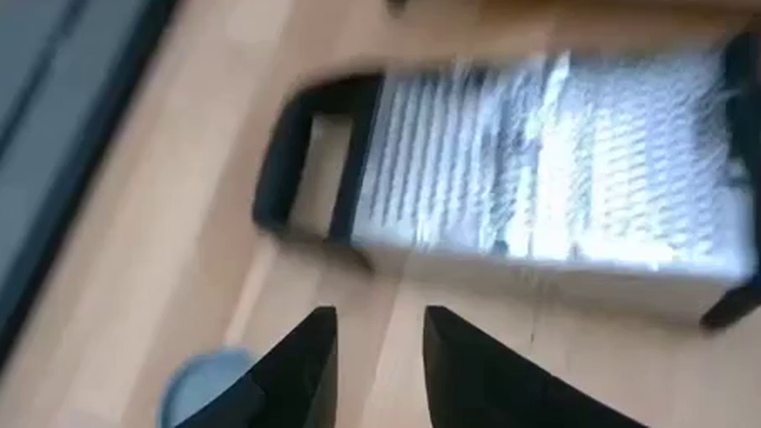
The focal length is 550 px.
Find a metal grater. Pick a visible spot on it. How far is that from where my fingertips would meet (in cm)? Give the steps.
Where the fingertips would meet: pixel (378, 327), depth ≈ 11.0 cm
Metal grater: pixel (548, 160), depth ≈ 24.9 cm
Ahead = object depth - fingertip depth = 24.9 - 11.0 = 13.9 cm
Right of the fingertips ≈ 9.1 cm
Down from the fingertips ≈ -5.2 cm
Total distance = √(ahead² + right² + down²) = √(13.9² + 9.1² + (-5.2)²) = 17.4 cm
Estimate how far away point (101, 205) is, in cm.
39.5
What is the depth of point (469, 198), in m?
0.26
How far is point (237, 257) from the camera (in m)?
0.35
